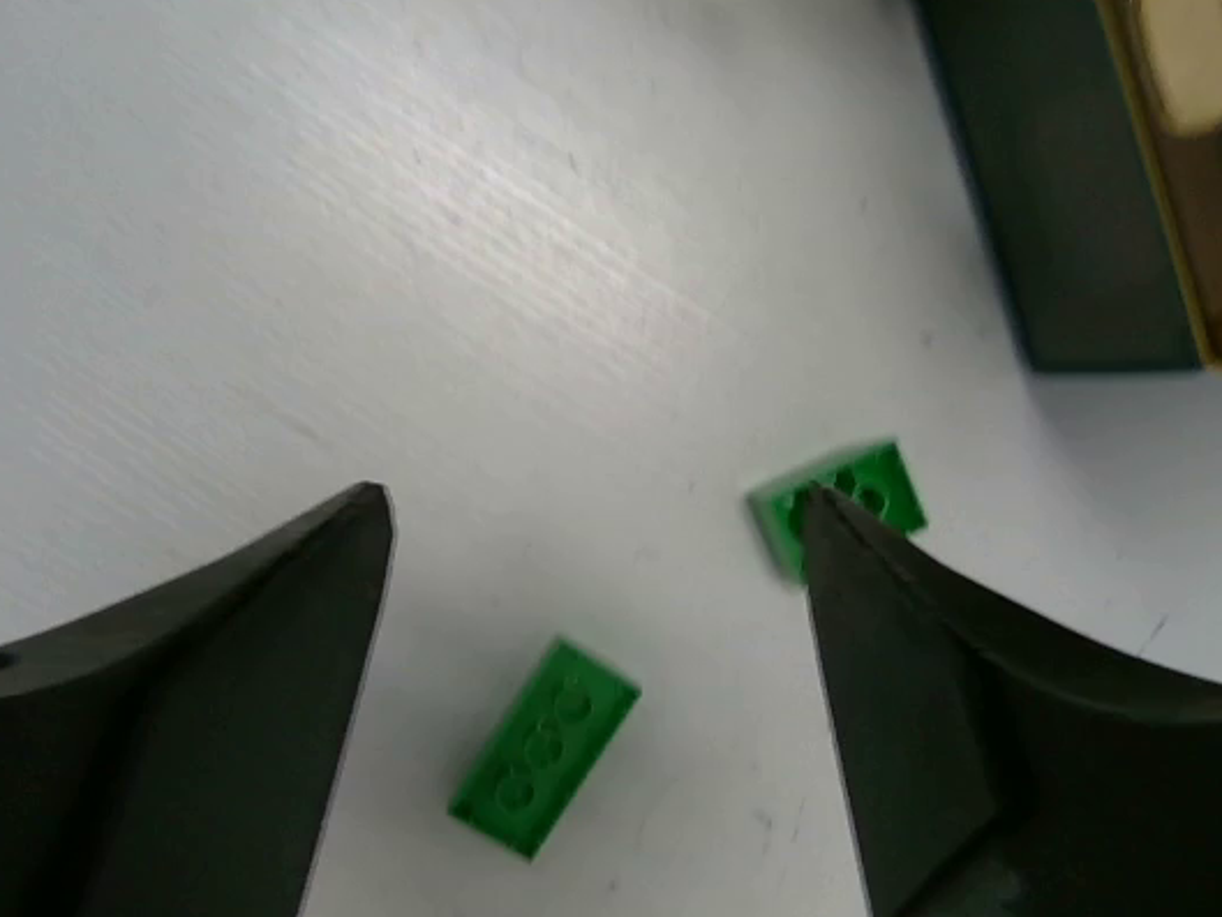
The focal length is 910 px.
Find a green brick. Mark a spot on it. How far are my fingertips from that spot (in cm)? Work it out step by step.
Where the fingertips would meet: at (595, 504), depth: about 14.9 cm
Green brick: at (574, 703), depth: about 28.7 cm
Ahead = object depth - fingertip depth = 28.7 - 14.9 = 13.8 cm
Right of the fingertips: about -1.3 cm
Down from the fingertips: about 7.9 cm
Distance = sqrt(ahead^2 + right^2 + down^2) = sqrt(13.8^2 + (-1.3)^2 + 7.9^2) = 16.0 cm
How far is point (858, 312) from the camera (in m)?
0.31
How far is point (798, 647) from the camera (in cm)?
30.9
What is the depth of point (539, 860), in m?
0.29
